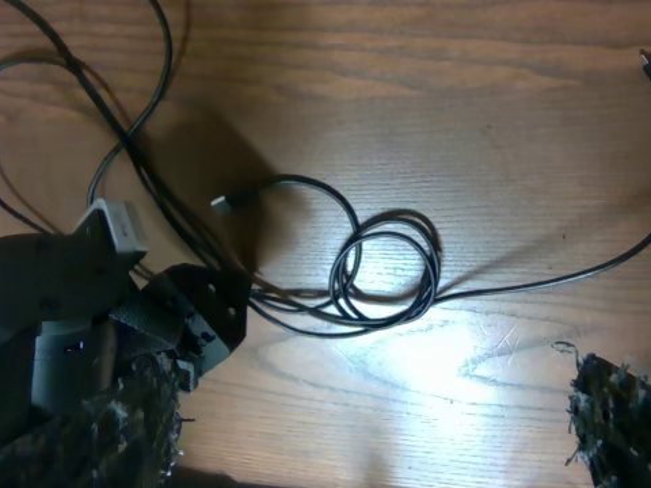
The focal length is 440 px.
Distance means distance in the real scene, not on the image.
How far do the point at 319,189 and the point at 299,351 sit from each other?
15.2cm

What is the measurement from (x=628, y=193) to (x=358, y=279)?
206 mm

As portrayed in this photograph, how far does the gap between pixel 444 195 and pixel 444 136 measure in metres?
0.043

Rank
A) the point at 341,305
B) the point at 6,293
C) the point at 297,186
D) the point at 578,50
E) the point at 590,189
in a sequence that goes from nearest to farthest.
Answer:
1. the point at 6,293
2. the point at 578,50
3. the point at 590,189
4. the point at 297,186
5. the point at 341,305

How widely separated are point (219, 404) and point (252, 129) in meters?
0.271

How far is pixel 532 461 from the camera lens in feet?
1.239

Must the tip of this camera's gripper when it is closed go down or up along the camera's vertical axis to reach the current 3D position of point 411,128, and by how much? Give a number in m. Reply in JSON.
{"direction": "up", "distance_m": 0.117}

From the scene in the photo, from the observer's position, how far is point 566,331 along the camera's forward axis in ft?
1.080

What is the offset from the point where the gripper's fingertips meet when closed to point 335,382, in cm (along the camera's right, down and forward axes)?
(0.2, 9.2, 30.5)

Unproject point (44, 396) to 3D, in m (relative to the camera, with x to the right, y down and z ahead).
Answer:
(-0.107, 0.058, 0.176)

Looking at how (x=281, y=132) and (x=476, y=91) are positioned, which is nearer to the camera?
(x=476, y=91)

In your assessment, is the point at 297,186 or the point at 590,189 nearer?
the point at 590,189

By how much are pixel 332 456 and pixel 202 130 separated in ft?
1.061

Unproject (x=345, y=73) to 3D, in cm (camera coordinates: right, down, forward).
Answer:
(1.4, -11.9, 30.7)

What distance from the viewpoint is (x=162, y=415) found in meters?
0.094

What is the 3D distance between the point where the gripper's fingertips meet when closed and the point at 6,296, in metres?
0.139

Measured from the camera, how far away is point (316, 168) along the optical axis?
336 mm

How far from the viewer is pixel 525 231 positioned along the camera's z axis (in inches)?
12.26

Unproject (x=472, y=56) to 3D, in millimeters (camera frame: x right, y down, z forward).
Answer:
(98, -124, 282)

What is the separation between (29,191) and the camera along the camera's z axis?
41.0cm

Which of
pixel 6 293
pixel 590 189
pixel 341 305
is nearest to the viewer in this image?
pixel 6 293

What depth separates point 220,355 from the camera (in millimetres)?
277

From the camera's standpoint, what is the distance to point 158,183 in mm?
375

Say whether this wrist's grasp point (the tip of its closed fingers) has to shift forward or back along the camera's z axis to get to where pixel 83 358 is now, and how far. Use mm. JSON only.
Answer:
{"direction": "forward", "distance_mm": 85}

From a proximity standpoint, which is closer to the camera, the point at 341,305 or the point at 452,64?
the point at 452,64

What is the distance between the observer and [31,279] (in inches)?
6.84

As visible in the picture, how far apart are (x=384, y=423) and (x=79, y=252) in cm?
30.6
